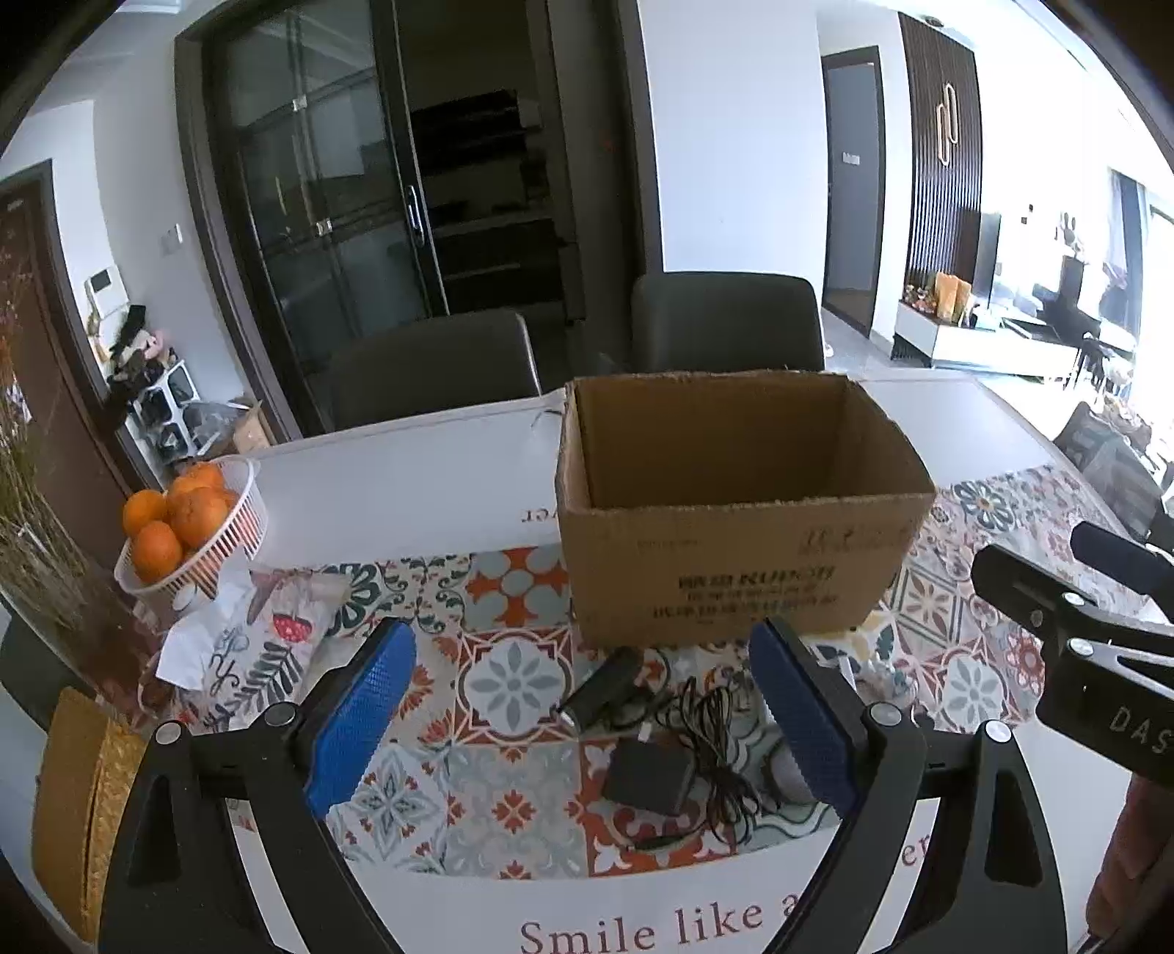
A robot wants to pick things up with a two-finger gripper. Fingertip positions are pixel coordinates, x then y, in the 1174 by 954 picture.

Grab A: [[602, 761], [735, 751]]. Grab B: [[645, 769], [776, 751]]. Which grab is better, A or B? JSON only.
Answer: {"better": "A", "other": "finger_hits_object"}

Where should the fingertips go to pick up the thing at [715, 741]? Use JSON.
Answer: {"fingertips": [[671, 828], [681, 716]]}

